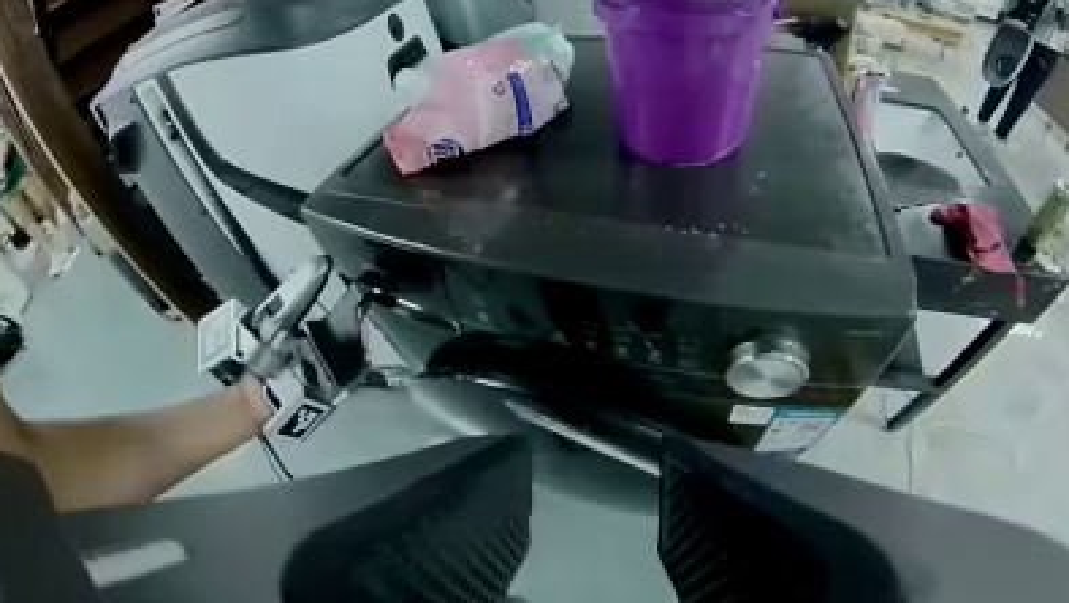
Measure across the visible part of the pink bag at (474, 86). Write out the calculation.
True span ≈ 10.2 cm
Edge pixels: (462, 50), (494, 145)
Span in pixels = sqrt((494 - 462)^2 + (145 - 50)^2) = 100 px
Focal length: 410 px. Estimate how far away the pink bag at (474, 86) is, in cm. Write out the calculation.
Distance = focal length * true span / span in pixels = 410 * 10.2 / 100 = 41.8 cm
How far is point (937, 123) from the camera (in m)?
0.99
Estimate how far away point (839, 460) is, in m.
1.07
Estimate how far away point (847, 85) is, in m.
0.84
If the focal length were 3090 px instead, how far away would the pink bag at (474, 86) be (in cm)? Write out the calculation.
Distance = focal length * true span / span in pixels = 3090 * 10.2 / 100 = 315.2 cm
